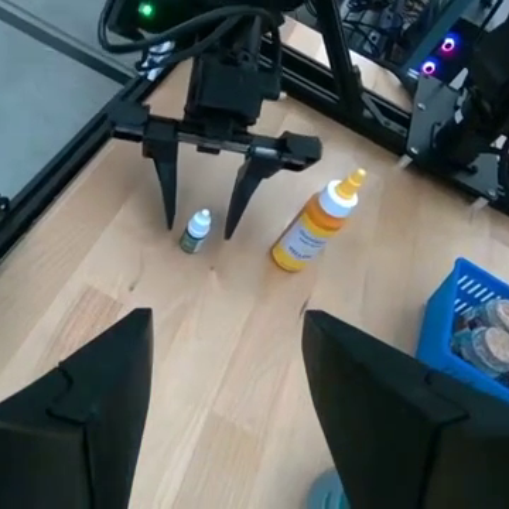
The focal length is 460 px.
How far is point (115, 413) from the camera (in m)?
0.071
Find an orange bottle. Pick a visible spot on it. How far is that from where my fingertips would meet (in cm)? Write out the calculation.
Where the fingertips would meet: at (234, 330), depth ≈ 10.9 cm
Orange bottle: at (318, 225), depth ≈ 37.0 cm
Forward = object depth - fingertip depth = 37.0 - 10.9 = 26.1 cm
Right of the fingertips ≈ 9.4 cm
Down from the fingertips ≈ -4.0 cm
Distance = sqrt(forward^2 + right^2 + down^2) = sqrt(26.1^2 + 9.4^2 + (-4.0)^2) = 28.0 cm
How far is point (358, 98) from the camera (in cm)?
55.6
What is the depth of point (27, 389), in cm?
6.7
